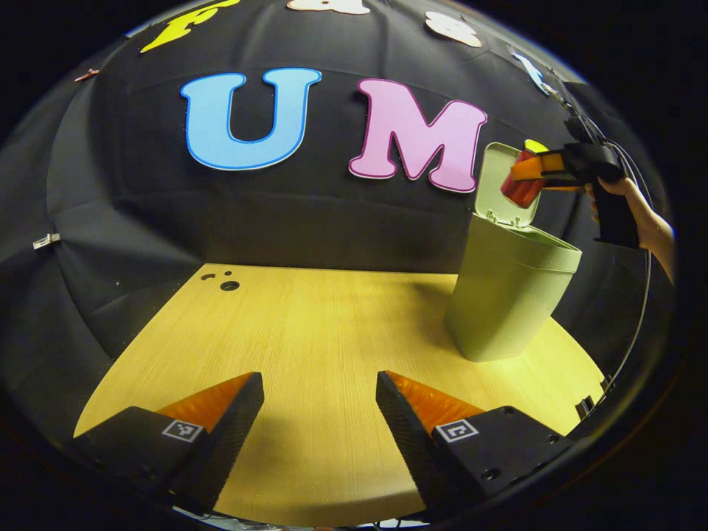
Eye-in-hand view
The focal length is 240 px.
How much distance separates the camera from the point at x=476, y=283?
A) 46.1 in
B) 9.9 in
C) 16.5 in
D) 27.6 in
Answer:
C
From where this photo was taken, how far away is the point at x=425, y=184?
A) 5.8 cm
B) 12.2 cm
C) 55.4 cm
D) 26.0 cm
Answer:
C
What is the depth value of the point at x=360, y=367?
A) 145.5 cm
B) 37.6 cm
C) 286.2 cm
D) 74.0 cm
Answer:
B
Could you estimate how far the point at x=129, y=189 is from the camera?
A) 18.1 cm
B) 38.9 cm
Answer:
B
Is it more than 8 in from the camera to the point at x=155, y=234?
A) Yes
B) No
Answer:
A
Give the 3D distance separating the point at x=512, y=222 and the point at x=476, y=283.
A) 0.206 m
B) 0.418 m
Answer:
A
